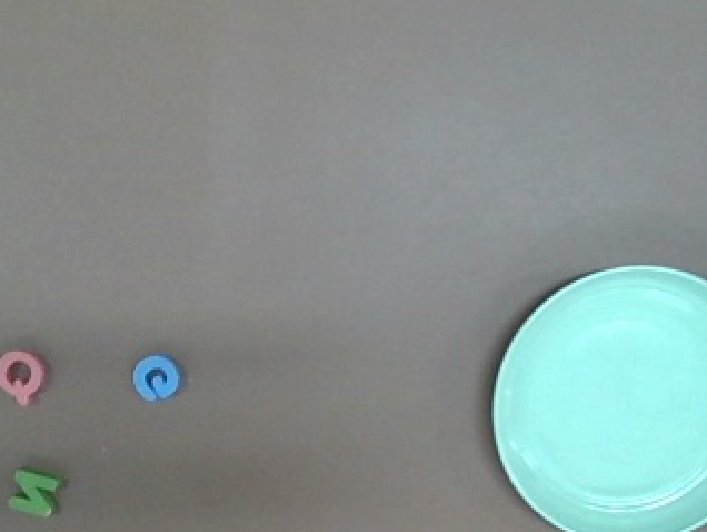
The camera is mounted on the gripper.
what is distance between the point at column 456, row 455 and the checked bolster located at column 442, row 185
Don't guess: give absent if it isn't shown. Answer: absent
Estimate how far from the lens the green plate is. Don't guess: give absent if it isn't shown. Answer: 604 mm.
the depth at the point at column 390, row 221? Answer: 607 mm.
